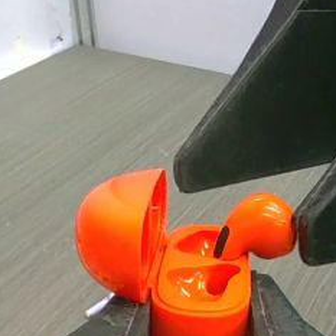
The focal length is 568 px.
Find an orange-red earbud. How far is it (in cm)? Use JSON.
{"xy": [257, 225], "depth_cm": 12.6}
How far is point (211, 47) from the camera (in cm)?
86.2
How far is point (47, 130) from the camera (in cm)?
67.2
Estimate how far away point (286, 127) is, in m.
0.191
